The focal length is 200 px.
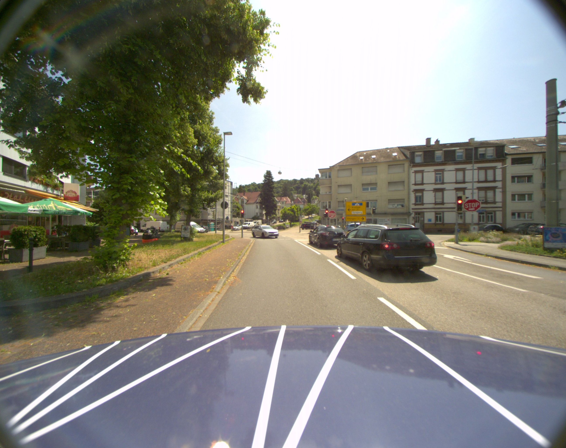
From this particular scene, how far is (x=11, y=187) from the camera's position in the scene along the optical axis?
11332 mm

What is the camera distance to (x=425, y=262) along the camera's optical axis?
551 cm

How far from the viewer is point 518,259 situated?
817 centimetres

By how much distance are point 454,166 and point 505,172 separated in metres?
7.02

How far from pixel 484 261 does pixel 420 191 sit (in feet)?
94.5

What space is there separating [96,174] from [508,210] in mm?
46860

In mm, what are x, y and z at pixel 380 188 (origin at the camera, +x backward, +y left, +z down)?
(-34596, -16683, -6531)

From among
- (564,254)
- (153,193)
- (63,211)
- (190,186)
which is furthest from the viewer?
(190,186)

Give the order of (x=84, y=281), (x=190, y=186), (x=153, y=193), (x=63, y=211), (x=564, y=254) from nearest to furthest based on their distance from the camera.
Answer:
(x=84, y=281)
(x=153, y=193)
(x=564, y=254)
(x=63, y=211)
(x=190, y=186)

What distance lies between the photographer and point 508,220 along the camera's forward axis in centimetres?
3056

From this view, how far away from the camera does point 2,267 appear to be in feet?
23.0

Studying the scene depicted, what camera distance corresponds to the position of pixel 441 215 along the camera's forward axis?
32446 millimetres

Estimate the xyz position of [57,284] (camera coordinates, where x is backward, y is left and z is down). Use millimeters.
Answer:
(-4474, 5090, 1317)

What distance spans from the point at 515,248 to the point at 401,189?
25.9 meters

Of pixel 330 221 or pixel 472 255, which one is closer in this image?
pixel 472 255

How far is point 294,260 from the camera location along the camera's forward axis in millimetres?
9099

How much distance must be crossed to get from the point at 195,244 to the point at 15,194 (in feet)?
39.6

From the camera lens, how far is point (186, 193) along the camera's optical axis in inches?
499

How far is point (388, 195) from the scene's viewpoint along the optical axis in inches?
1344

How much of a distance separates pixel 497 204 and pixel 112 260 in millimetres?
45699

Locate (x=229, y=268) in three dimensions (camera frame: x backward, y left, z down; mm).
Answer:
(-7226, 1972, 1551)

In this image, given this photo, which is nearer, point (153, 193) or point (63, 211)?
point (153, 193)

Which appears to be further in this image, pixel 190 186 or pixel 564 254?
pixel 190 186
